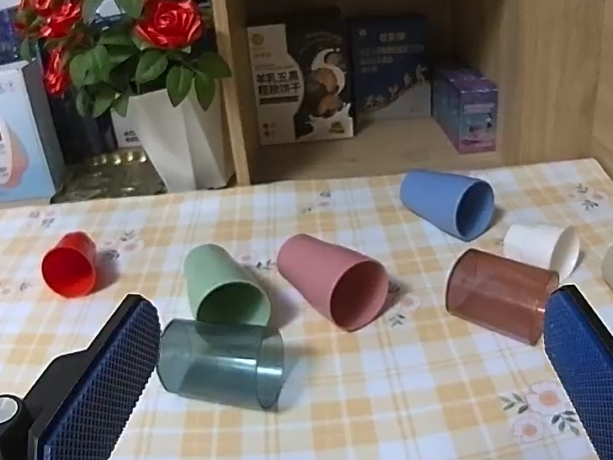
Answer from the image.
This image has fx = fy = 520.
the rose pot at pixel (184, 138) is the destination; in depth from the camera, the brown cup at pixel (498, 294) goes farther
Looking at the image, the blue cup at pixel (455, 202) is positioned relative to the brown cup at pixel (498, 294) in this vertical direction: up.
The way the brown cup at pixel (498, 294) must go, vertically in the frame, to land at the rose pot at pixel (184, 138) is up.
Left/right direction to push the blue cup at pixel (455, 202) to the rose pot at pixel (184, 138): left.
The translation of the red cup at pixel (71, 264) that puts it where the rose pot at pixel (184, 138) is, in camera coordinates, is 9.2cm right, 15.5cm up and 17.8cm forward.
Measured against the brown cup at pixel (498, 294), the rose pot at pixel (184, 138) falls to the left in the image.
